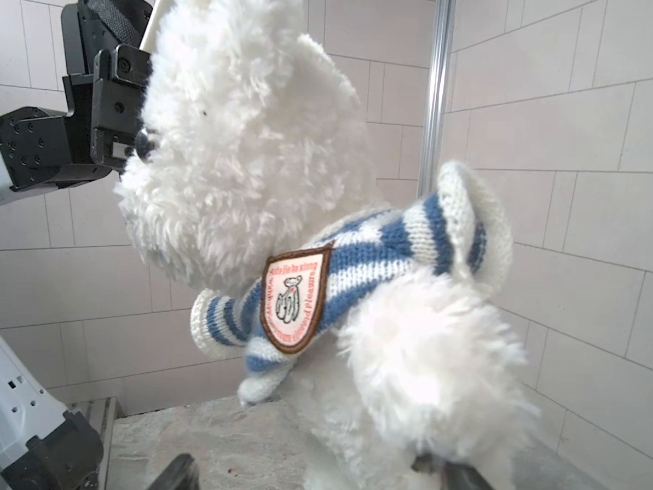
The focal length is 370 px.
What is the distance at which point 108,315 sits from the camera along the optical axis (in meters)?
0.699

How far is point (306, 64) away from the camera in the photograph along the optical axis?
146mm

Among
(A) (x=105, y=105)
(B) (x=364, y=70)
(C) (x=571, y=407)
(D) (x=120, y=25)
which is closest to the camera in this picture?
(A) (x=105, y=105)

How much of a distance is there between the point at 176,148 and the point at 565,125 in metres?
0.717

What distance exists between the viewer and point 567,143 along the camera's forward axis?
2.162 ft

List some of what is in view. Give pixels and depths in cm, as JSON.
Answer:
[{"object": "blue-and-white striped shirt", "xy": [379, 258], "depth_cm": 12.3}]

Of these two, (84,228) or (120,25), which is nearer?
(120,25)

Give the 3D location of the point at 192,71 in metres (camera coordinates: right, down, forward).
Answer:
(-0.051, -0.061, 0.140)

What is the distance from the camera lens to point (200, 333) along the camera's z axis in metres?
0.205

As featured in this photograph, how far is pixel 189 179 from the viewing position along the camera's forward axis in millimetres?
145

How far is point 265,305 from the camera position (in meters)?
0.142

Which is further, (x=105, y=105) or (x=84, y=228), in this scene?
(x=84, y=228)

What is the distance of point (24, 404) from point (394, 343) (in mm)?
480

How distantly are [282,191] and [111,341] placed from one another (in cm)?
72.2

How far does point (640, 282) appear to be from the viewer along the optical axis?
56.7cm

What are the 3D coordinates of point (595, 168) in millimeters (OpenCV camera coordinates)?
(432, -112, 620)

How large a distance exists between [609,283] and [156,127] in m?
0.694

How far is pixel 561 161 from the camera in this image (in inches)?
26.32
